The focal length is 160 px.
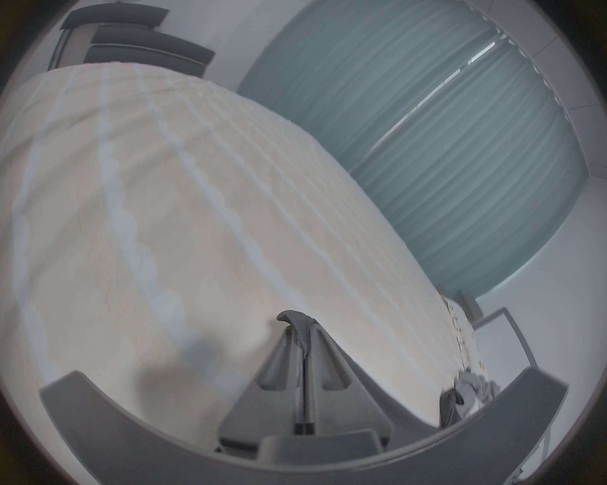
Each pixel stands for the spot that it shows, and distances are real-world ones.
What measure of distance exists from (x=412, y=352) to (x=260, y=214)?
32.5 cm

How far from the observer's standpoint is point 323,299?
0.519 ft

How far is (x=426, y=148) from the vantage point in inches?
37.63

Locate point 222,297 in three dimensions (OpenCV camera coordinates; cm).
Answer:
(-5.1, 3.4, 9.6)

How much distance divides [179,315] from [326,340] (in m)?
0.079

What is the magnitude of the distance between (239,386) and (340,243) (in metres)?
0.229

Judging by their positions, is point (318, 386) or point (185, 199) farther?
point (185, 199)

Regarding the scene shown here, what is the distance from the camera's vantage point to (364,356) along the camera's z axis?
0.479 ft

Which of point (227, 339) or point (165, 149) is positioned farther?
point (165, 149)

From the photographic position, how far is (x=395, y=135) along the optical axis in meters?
1.025

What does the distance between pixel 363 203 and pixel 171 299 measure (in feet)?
2.339

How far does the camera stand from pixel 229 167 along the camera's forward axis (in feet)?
0.584

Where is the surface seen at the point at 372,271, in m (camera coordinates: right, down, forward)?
(0.127, 0.052, 0.289)

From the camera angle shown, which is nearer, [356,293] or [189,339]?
[189,339]

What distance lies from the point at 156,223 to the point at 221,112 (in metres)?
0.327

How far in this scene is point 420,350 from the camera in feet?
0.806

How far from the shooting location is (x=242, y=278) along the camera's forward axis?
114 mm

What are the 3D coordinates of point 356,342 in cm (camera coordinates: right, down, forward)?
(5.5, 10.3, 15.1)

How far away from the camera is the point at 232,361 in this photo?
0.250 ft

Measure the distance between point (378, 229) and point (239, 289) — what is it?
1.830ft

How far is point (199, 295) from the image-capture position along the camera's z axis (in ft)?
0.284

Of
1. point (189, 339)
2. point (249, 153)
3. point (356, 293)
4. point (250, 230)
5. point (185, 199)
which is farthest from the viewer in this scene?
point (249, 153)

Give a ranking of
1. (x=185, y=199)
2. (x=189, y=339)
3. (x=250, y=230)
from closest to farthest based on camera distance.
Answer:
(x=189, y=339) → (x=185, y=199) → (x=250, y=230)
